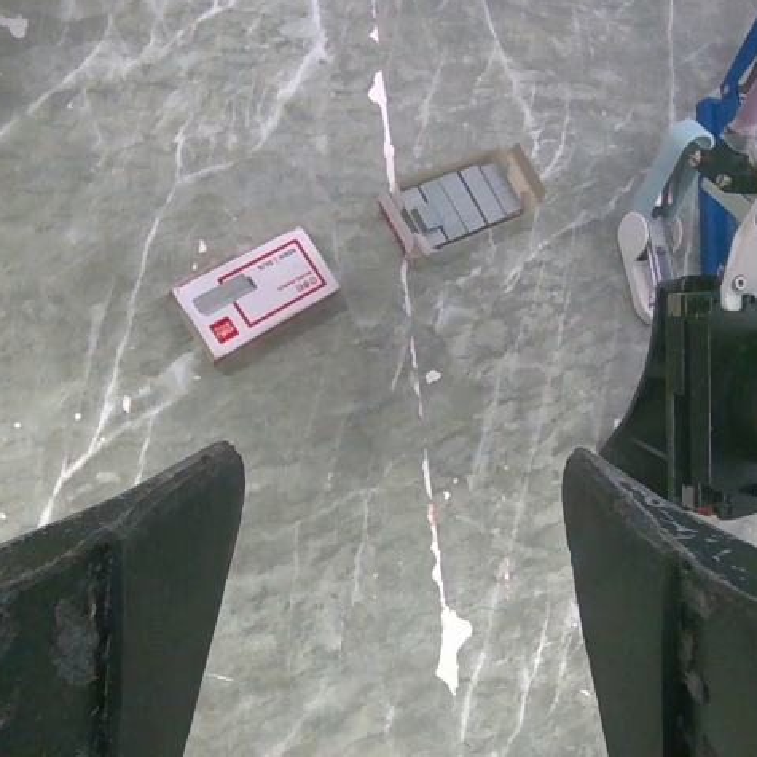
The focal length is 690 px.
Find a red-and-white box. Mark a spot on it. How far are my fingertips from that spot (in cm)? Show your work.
Where the fingertips would meet: at (400, 459), depth: about 14.9 cm
Red-and-white box: at (239, 298), depth: about 31.4 cm
Ahead = object depth - fingertip depth = 31.4 - 14.9 = 16.5 cm
Right of the fingertips: about -8.0 cm
Down from the fingertips: about -5.4 cm
Distance = sqrt(ahead^2 + right^2 + down^2) = sqrt(16.5^2 + (-8.0)^2 + (-5.4)^2) = 19.1 cm
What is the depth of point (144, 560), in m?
0.10
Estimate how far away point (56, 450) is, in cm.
28.8
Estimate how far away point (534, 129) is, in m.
0.41
